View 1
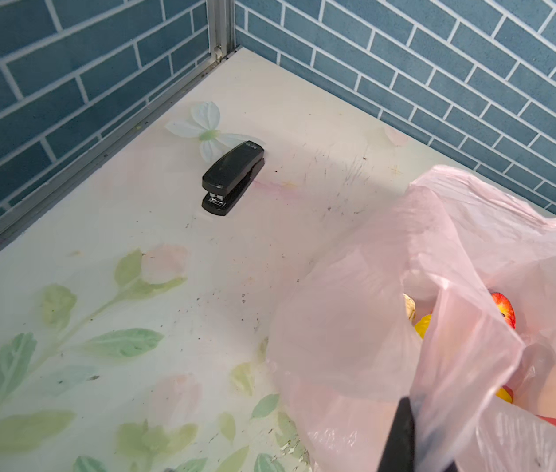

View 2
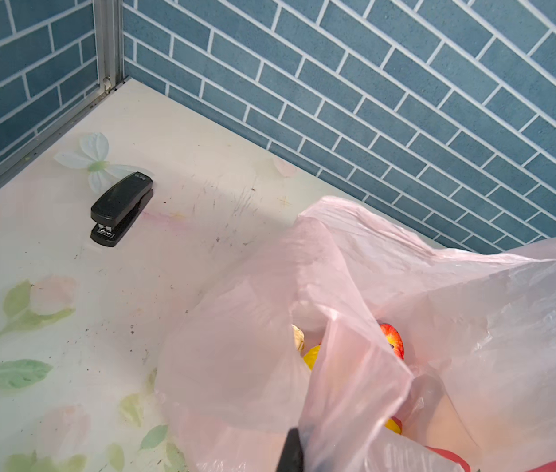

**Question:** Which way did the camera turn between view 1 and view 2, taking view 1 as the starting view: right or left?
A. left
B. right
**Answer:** B

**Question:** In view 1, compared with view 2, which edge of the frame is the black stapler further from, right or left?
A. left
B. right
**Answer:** A

